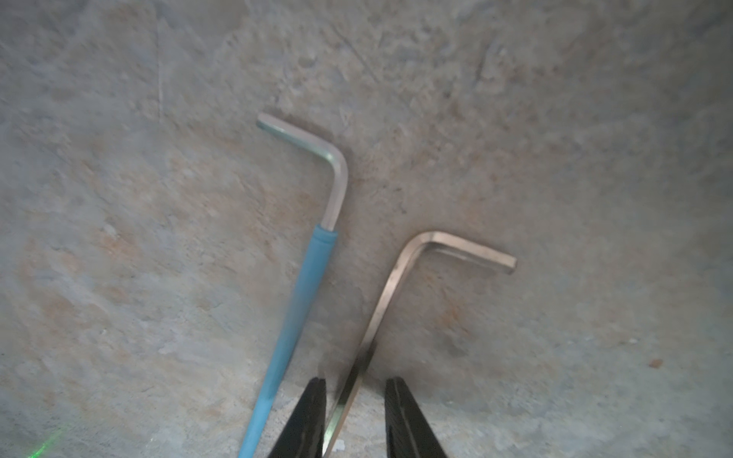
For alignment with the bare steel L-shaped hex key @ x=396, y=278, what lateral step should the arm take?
Estimate: 0.011 m right.
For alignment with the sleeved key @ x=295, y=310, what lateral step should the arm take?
Estimate: 0.021 m left.
